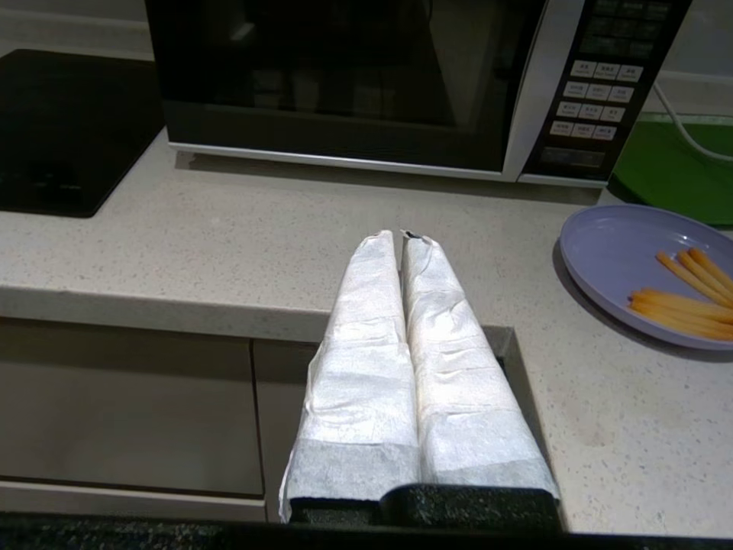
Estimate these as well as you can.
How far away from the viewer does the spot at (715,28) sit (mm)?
843
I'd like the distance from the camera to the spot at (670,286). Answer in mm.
476
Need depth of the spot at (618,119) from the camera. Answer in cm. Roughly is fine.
51
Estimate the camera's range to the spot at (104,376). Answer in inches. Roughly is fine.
19
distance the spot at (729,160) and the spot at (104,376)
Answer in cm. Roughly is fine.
84
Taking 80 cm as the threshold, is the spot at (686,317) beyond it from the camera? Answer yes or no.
No
